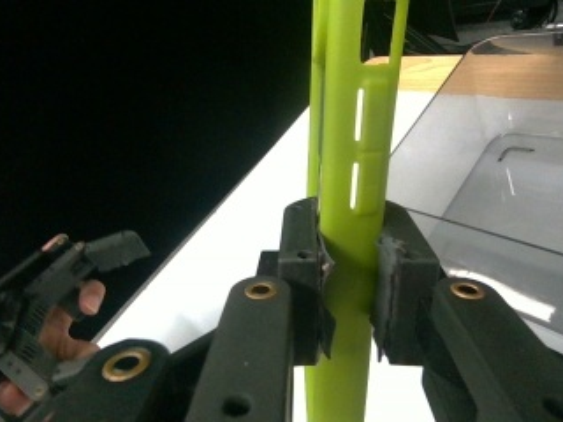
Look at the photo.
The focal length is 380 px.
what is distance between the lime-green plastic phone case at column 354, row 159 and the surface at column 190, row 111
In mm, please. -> Somewhere around 1050 mm.
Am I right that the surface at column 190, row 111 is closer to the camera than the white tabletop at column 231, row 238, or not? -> No.
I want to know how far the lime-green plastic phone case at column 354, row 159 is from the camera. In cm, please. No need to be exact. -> Maybe 8 cm.
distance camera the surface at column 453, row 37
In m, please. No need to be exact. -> 1.44 m, roughly.
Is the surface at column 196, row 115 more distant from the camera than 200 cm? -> No.
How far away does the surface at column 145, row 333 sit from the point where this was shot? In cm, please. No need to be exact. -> 43 cm.
